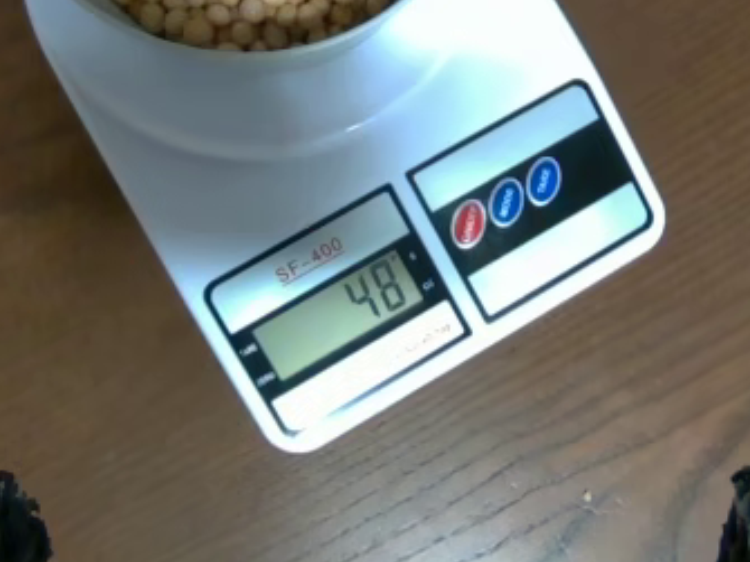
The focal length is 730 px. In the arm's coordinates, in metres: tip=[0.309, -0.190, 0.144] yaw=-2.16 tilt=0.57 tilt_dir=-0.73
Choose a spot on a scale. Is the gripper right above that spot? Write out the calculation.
Scale: at (388, 186)
Where the gripper would land: (342, 428)
Error right in the picture ≈ 0.013 m
Error up in the picture ≈ 0.076 m
Picture right, in the arm's axes = (cos(yaw), sin(yaw)) = (cos(-2.16), sin(-2.16)) = (-0.556, -0.831)
Picture up, in the arm's axes = (-sin(yaw), cos(yaw)) = (0.831, -0.556)
Move = error right × picture right + error up × picture up = 0.013 × (-0.556, -0.831) + 0.076 × (0.831, -0.556) = (0.056, -0.053) m
Goal = tip + move = (0.309, -0.190) + (0.056, -0.053) = (0.365, -0.243) m
Length of the move = √(0.056² + (-0.053)²) = 0.077 m
Lined up (within 0.02 m)? 0.077 ≥ 0.02, so no
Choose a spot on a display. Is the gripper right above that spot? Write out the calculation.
Display: at (372, 294)
Where the gripper would land: (342, 428)
Error right in the picture ≈ 0.009 m
Error up in the picture ≈ 0.043 m
Picture right, in the arm's axes = (cos(yaw), sin(yaw)) = (cos(-2.16), sin(-2.16)) = (-0.556, -0.831)
Picture up, in the arm's axes = (-sin(yaw), cos(yaw)) = (0.831, -0.556)
Move = error right × picture right + error up × picture up = 0.009 × (-0.556, -0.831) + 0.043 × (0.831, -0.556) = (0.031, -0.031) m
Goal = tip + move = (0.309, -0.190) + (0.031, -0.031) = (0.340, -0.221) m
Length of the move = √(0.031² + (-0.031)²) = 0.044 m
Lined up (within 0.02 m)? 0.044 ≥ 0.02, so no
